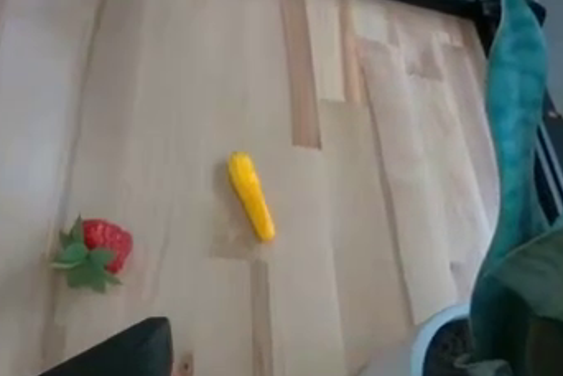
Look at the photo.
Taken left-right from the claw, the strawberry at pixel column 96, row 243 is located 121 mm to the left.
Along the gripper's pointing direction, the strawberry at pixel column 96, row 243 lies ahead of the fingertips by 158 mm.
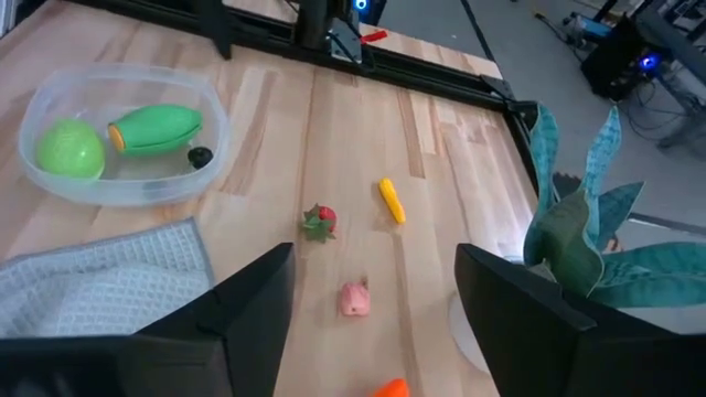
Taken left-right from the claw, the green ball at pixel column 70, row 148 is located 251 mm to the left.
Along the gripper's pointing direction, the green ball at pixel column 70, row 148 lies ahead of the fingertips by 203 mm.
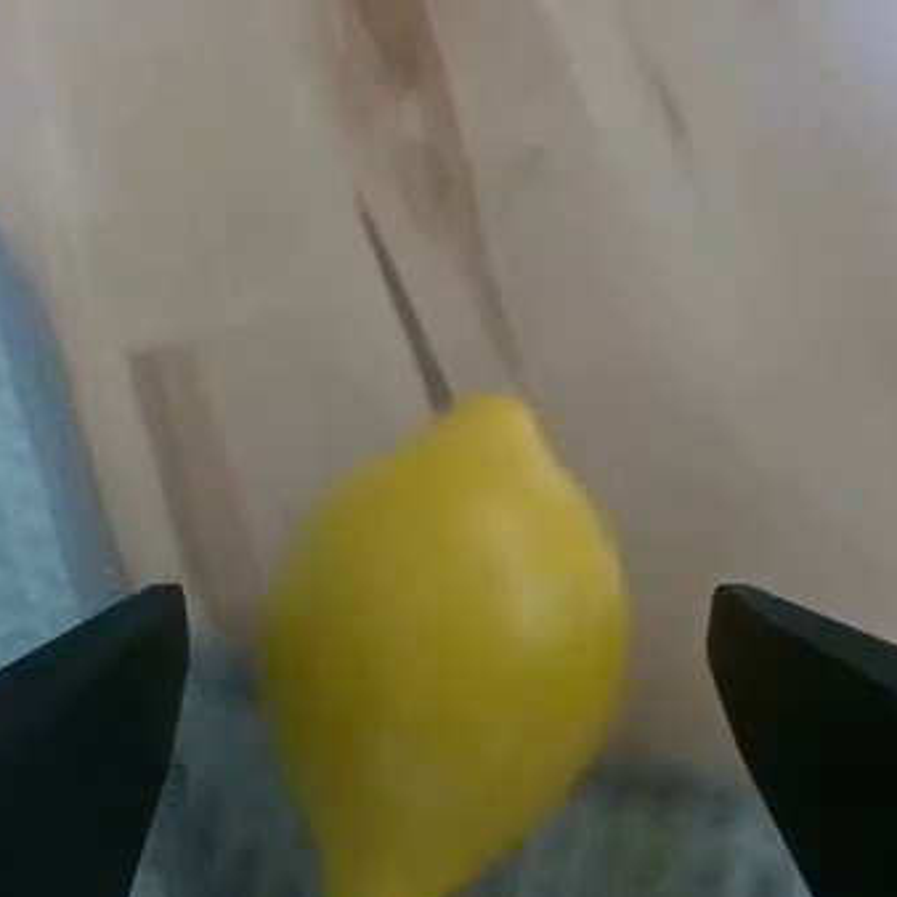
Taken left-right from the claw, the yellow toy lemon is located 5 mm to the left.
